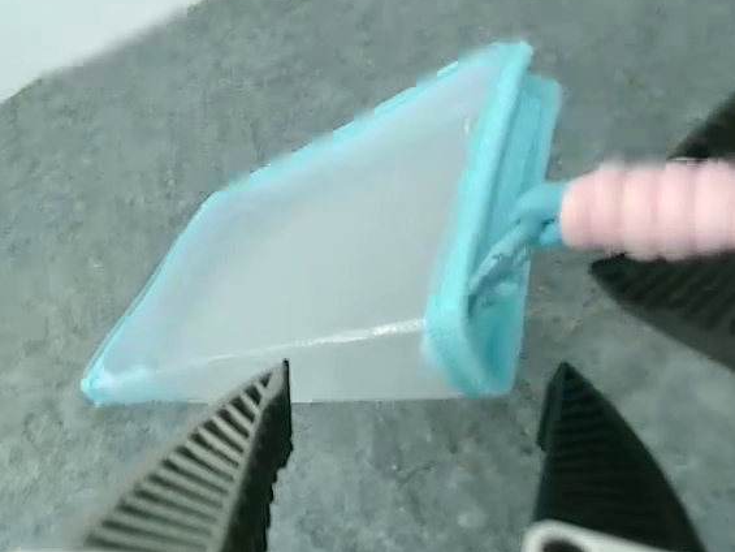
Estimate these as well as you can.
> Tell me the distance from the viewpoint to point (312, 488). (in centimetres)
about 24.7 centimetres
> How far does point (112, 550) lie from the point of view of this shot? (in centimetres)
about 7.5 centimetres
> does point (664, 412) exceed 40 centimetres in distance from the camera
no
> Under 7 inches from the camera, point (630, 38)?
no
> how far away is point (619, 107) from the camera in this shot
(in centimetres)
about 28.0 centimetres
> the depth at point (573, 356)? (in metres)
about 0.244 metres
